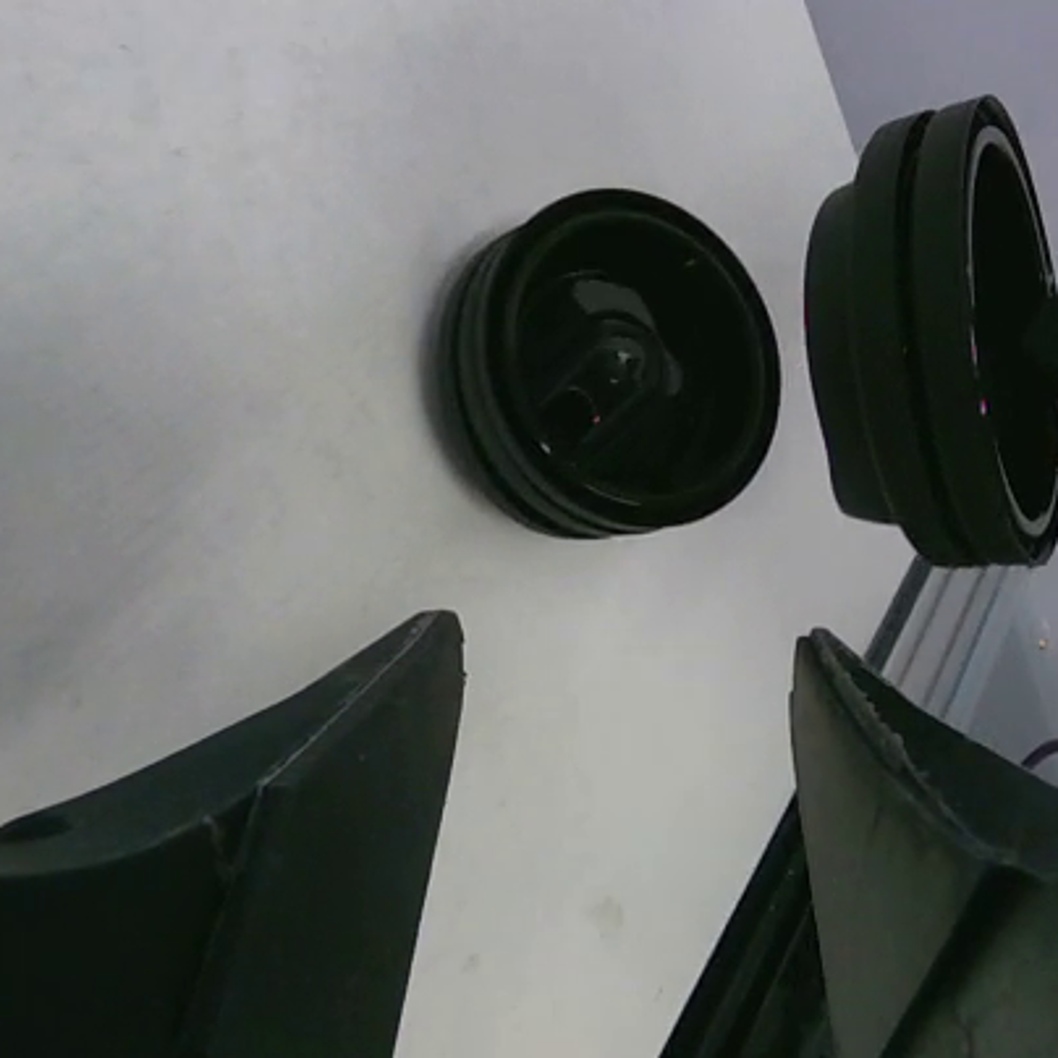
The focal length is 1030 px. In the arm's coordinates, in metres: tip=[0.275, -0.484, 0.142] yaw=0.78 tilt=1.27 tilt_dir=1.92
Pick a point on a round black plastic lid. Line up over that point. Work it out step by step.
Round black plastic lid: pixel (614, 354)
Going straight down, the gripper lands at: (191, 654)
Gap right in the image ≈ 0.087 m
Gap up in the image ≈ 0.082 m
Image right, in the arm's axes = (cos(yaw), sin(yaw)) = (cos(0.78), sin(0.78)) = (0.711, 0.703)
Image up, in the arm's axes = (-sin(yaw), cos(yaw)) = (-0.703, 0.711)
Move = gap right × image right + gap up × image up = 0.087 × (0.711, 0.703) + 0.082 × (-0.703, 0.711) = (0.004, 0.119) m
Target = tip + move = (0.275, -0.484) + (0.004, 0.119) = (0.279, -0.365) m
Length of the move = √(0.004² + 0.119²) = 0.119 m
Lined up before moving (within 0.02 m)? 0.119 ≥ 0.02, so no
